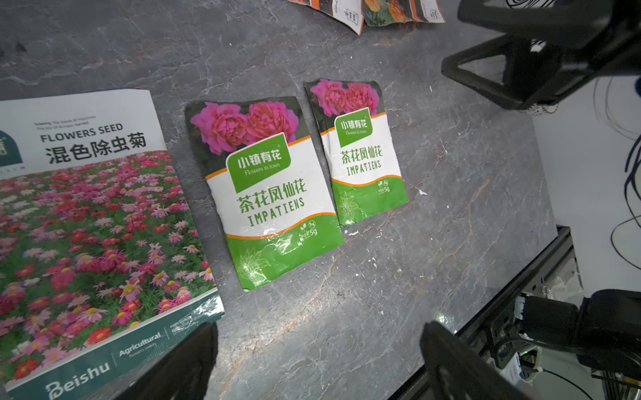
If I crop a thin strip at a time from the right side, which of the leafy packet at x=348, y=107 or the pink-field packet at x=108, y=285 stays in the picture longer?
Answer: The pink-field packet
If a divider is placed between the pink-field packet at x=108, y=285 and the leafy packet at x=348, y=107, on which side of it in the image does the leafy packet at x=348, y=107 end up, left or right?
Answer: Right
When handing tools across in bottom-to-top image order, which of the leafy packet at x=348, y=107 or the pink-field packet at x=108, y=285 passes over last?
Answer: The leafy packet
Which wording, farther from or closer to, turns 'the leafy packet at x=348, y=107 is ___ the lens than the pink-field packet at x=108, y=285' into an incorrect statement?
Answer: Closer to
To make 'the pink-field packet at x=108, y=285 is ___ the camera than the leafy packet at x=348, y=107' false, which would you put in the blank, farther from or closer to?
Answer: Farther from
